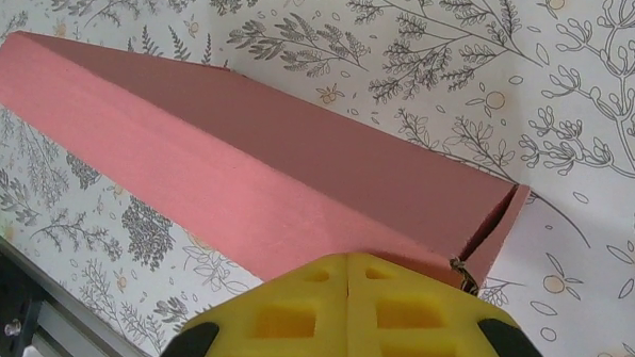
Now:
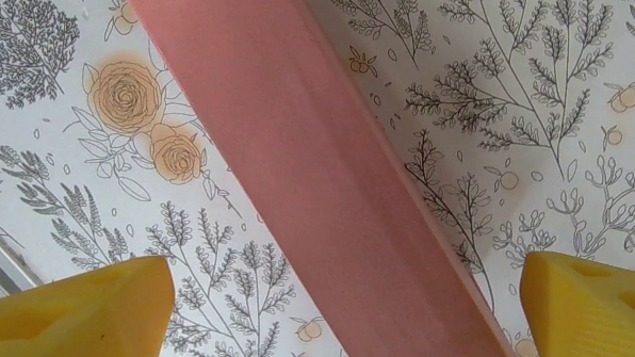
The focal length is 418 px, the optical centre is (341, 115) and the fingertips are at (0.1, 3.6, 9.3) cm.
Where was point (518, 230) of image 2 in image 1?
[538, 137]
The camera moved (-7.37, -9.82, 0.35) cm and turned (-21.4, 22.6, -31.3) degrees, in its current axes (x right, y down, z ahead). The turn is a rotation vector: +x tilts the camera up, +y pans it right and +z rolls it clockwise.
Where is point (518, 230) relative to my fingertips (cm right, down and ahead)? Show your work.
Match in image 1: (538, 137)
Lens distortion: small
Corrected for the turn = (538, 137) rotated by (21.4, -22.6, 31.3) degrees = (372, 38)
Shift in y = 38 - 230 = -192 px
Pixels from centre = 38 - 115 = -77 px
Depth = (focal length × move down - pixels from centre × move ahead) / shift = (418 × (-9.82) - (-77) × 0.35) / (-192) = (-4104.76 - (-26.95)) / (-192) = -4077.81 / (-192) = 21.2 cm
Right of the camera = (x - centre x) × depth / focal length = (518 - 341) × 21.2 / 418 = 9.0 cm
Down from the camera = (y - centre y) × depth / focal length = (230 - 115) × 21.2 / 418 = 5.8 cm
Offset = (right, down, depth) - fingertips = (9.0, 5.8, 21.2) - (0.1, 3.6, 9.3) = (8.9, 2.2, 11.9) cm
Between the fingers? no
